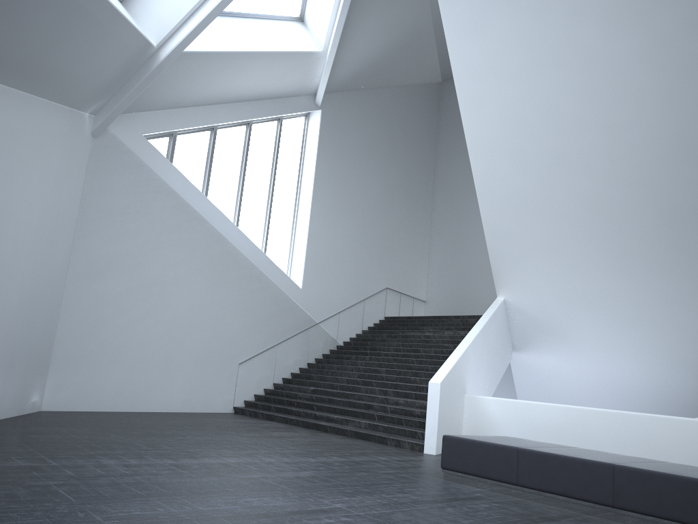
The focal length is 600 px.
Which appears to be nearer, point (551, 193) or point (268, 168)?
point (551, 193)

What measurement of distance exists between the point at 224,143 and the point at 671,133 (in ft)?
36.4

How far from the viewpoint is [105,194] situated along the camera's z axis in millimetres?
12808

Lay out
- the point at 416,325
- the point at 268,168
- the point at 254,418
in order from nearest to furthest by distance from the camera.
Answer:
the point at 254,418
the point at 268,168
the point at 416,325

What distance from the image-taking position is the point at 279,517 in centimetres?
500

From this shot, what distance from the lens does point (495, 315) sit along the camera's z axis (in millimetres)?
15430

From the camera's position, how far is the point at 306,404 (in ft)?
48.5

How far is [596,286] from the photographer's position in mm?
13536

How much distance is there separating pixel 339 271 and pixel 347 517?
49.4ft

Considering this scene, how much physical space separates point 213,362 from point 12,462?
9123 millimetres

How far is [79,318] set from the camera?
12.2 metres

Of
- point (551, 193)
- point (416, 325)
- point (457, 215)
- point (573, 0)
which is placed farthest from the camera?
point (457, 215)

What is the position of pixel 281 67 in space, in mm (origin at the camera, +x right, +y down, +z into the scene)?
(-1779, -5088, 15859)

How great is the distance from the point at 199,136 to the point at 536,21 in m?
9.13

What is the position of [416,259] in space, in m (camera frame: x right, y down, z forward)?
(2.80, -0.10, 25.00)

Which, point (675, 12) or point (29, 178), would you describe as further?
point (29, 178)

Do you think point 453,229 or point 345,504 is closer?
point 345,504

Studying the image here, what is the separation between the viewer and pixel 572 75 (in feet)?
34.2

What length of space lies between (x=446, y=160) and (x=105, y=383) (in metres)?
17.9

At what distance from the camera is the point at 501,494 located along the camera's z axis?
7231 millimetres

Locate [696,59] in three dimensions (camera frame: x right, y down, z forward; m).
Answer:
(5.07, -2.95, 8.83)

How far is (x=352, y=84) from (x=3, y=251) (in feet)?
45.8

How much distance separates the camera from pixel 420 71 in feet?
78.4
